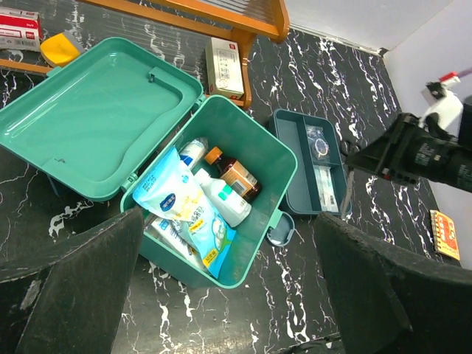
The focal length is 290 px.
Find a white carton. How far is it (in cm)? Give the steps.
Position in the image: (223, 66)
Endpoints: (207, 70), (241, 67)
Span in the image = √((241 − 207)² + (70 − 67)²) = 34 px
Real span ≈ 6.4 cm
Depth = focal length × real span ÷ span in the image = 290 × 6.4 ÷ 34 = 54.6 cm
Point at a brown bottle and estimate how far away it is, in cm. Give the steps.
Position in the image: (233, 172)
Endpoints: (210, 151), (255, 196)
Span in the image = √((255 − 210)² + (196 − 151)²) = 64 px
Real span ≈ 10.2 cm
Depth = focal length × real span ÷ span in the image = 290 × 10.2 ÷ 64 = 46.2 cm
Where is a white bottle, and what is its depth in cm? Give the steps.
Position in the image: (233, 208)
Endpoints: (197, 172), (244, 219)
Span in the image = √((244 − 197)² + (219 − 172)²) = 66 px
Real span ≈ 9.9 cm
Depth = focal length × real span ÷ span in the image = 290 × 9.9 ÷ 66 = 43.5 cm
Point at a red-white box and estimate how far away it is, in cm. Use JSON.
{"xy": [20, 26], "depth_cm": 39.6}
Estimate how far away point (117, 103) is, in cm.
36.9
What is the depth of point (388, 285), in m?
0.08
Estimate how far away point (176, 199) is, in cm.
36.0
